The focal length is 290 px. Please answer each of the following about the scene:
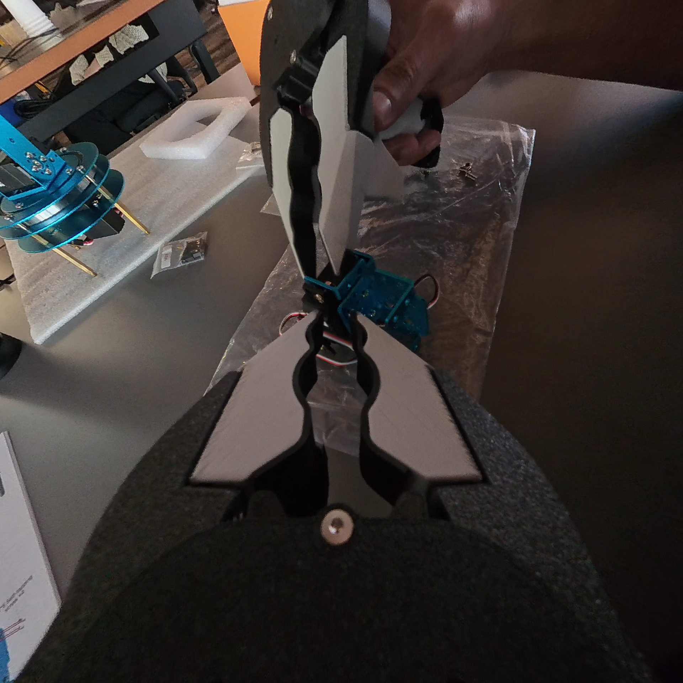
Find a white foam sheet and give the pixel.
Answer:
(132, 204)

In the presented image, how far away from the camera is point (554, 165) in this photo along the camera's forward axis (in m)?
0.221

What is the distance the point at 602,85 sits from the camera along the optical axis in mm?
248

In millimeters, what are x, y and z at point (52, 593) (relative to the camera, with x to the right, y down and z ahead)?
(-171, 149, 169)

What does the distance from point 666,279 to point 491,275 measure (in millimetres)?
90

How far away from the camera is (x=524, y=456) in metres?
0.068

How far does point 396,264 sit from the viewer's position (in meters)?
0.216

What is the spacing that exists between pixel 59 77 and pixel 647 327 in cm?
137.4

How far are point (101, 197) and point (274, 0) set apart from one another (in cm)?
23.5

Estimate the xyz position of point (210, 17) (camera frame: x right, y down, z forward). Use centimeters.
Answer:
(-140.4, -347.5, 307.8)

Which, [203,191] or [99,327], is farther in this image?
[203,191]

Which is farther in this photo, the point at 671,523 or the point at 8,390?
the point at 8,390

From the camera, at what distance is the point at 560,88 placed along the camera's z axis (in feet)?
0.855

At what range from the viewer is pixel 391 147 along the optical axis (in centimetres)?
18.0

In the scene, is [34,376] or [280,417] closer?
[280,417]

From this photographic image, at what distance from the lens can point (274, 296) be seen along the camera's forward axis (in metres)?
0.230

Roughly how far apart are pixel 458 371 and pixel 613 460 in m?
0.077

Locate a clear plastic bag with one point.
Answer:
[443,229]

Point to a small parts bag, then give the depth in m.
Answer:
(181,253), 0.287 m

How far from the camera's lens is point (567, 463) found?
137 mm
